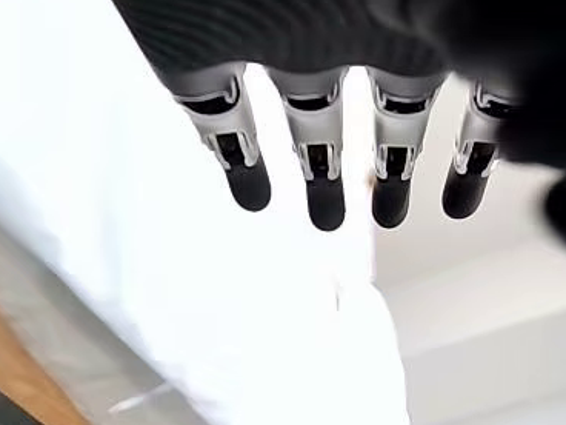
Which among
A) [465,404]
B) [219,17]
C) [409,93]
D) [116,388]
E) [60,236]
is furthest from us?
[465,404]

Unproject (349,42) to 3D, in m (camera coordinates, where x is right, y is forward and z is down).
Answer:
(0.012, 0.089, -0.029)

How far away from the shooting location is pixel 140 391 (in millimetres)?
512

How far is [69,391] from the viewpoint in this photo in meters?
0.50

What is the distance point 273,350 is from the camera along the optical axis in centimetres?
49.4

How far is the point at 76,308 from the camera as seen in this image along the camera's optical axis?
459mm

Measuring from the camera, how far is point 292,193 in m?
0.59

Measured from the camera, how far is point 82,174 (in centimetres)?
39.3

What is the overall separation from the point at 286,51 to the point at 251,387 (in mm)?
440

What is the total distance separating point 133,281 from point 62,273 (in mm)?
52

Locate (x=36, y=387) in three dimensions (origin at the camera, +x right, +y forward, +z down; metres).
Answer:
(-0.247, 0.502, 0.178)

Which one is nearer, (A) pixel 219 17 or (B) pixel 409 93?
(A) pixel 219 17

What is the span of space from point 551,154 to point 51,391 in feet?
1.79

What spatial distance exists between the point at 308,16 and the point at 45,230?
35.9 centimetres

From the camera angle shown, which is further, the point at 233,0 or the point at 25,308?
the point at 25,308

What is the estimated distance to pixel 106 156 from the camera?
400 mm

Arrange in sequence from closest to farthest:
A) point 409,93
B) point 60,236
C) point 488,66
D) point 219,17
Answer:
point 488,66, point 219,17, point 409,93, point 60,236

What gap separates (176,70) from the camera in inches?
4.07

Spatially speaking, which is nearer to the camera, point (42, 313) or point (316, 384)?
point (42, 313)

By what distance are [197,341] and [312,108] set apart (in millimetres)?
353

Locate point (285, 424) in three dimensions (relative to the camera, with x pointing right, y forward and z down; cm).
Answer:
(0.1, 50.0, 23.0)

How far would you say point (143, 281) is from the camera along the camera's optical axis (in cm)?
42.1
